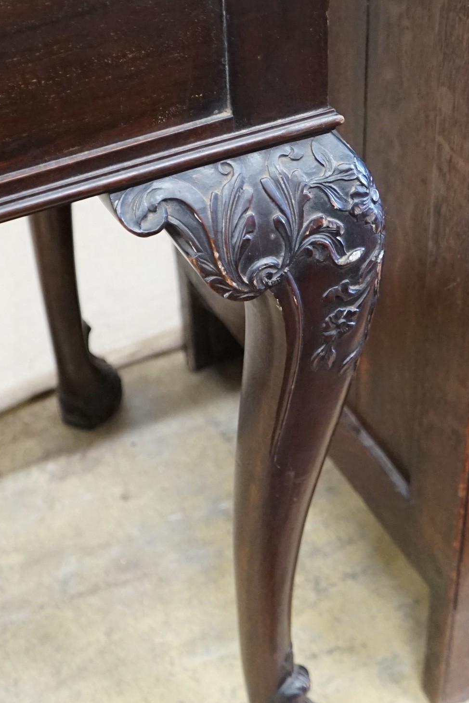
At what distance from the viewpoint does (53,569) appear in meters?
1.28

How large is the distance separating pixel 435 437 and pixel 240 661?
32 cm

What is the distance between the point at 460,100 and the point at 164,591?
63 cm

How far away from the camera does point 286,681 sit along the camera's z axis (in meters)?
1.00

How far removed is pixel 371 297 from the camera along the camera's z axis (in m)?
0.76

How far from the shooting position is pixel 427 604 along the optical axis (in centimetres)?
123

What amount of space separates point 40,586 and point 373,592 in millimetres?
336

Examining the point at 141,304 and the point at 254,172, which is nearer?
the point at 254,172

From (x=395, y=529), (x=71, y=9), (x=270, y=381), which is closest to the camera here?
(x=71, y=9)

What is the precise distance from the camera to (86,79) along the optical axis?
62 centimetres

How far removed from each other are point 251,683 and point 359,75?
49 centimetres

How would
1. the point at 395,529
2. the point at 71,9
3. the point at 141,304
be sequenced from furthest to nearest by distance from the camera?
the point at 141,304 → the point at 395,529 → the point at 71,9

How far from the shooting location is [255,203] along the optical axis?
2.28ft

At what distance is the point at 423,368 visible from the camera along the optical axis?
98 centimetres

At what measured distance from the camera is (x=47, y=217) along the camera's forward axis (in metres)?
1.22

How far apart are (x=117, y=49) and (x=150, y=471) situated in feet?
2.66

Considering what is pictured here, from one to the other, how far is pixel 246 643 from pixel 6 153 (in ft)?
1.61

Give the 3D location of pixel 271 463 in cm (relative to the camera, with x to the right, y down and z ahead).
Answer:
(2, 8, 84)

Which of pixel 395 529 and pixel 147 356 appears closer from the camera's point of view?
pixel 395 529

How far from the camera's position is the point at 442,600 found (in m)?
1.05

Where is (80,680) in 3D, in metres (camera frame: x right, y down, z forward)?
(-0.15, 0.31, 1.17)

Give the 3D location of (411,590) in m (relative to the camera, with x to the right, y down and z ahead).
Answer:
(0.18, 0.24, 1.24)

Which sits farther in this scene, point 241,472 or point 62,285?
point 62,285
